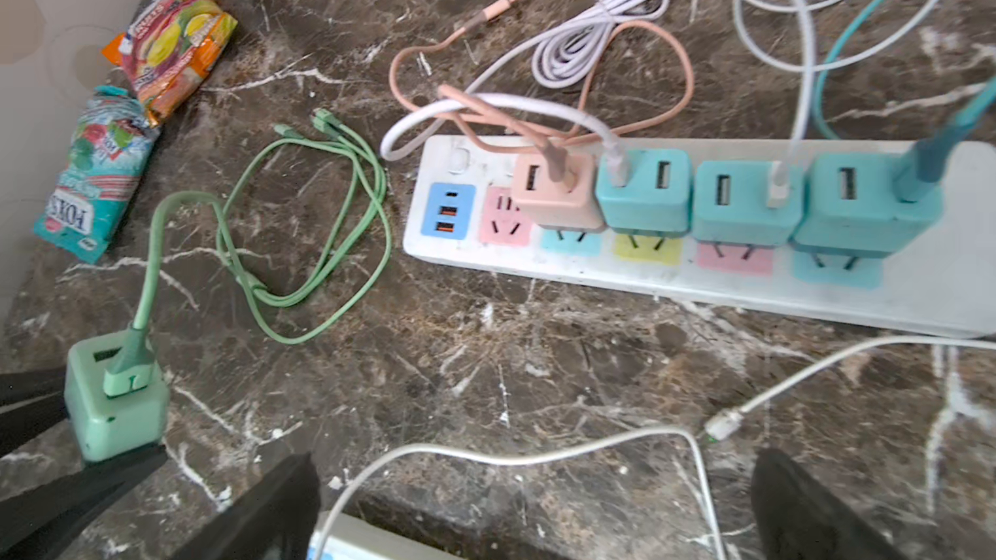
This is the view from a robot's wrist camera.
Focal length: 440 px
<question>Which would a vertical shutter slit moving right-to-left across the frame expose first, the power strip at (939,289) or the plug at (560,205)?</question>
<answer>the power strip</answer>
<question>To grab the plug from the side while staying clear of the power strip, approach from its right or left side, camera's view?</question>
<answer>left</answer>
